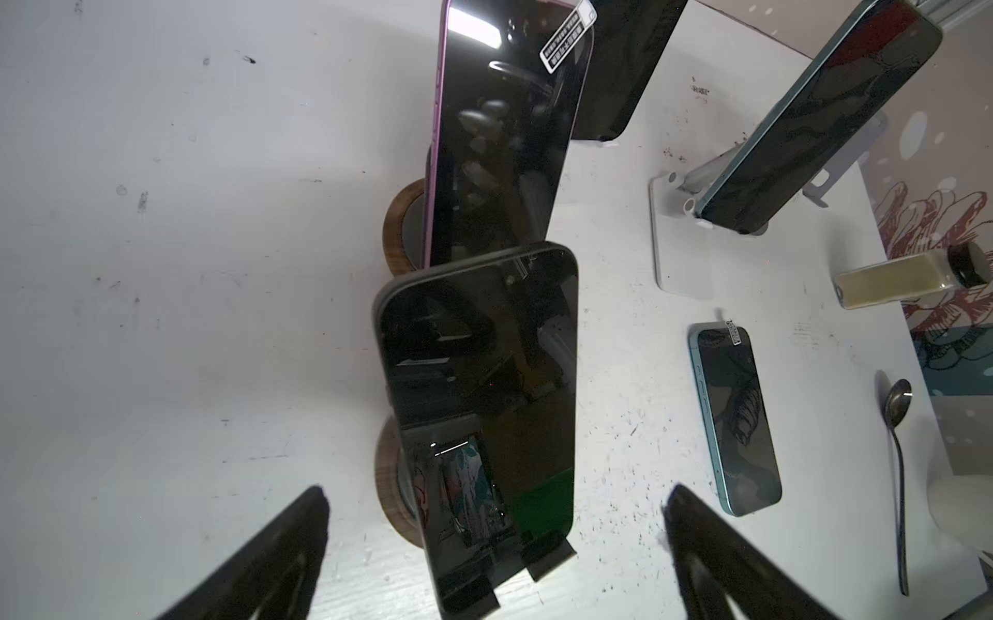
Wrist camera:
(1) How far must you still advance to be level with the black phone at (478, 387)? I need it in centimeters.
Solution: 3.3 cm in the pointing direction.
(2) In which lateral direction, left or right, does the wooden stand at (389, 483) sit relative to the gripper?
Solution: left
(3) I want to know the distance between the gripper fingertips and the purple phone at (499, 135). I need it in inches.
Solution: Close to 5.6 in.
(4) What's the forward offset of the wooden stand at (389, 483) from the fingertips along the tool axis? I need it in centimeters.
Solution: Something like 7.1 cm.
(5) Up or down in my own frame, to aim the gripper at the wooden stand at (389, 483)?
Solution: It's down in the gripper's frame.
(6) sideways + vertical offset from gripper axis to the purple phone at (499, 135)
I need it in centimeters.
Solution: Move 0.3 cm right and 8.0 cm up.
